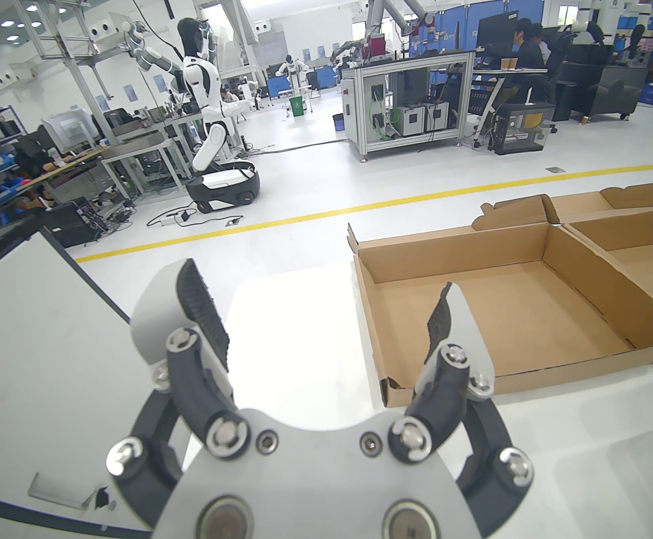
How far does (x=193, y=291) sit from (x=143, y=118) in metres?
4.692

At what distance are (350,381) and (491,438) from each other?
26.0 cm

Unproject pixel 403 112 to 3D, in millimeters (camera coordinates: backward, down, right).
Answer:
(-2615, -1766, 933)

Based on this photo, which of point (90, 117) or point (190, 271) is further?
point (90, 117)

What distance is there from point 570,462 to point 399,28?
4.449m

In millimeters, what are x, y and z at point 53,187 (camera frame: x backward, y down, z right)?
(-2539, -974, -3014)

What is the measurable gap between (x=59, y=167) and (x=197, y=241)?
2261mm

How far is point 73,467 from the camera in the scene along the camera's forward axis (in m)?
0.360

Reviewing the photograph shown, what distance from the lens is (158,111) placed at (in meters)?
3.187

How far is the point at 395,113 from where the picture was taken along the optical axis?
9.091ft

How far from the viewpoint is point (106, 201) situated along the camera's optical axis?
134.94 inches

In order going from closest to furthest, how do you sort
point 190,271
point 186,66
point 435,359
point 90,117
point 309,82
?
point 435,359, point 190,271, point 186,66, point 90,117, point 309,82

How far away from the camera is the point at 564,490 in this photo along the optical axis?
0.183 metres

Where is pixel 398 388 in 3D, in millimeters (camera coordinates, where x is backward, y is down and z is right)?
(-233, 111, 77)

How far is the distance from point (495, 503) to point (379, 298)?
346 mm

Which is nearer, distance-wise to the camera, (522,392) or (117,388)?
(522,392)

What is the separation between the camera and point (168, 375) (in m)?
0.072

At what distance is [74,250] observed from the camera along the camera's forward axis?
2.405m

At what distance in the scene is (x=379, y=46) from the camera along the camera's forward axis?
2396 mm

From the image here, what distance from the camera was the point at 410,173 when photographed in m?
2.383

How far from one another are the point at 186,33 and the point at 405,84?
224.6cm

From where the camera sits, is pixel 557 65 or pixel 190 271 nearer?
pixel 190 271

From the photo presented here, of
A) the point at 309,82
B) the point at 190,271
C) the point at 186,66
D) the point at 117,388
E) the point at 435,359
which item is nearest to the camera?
the point at 435,359
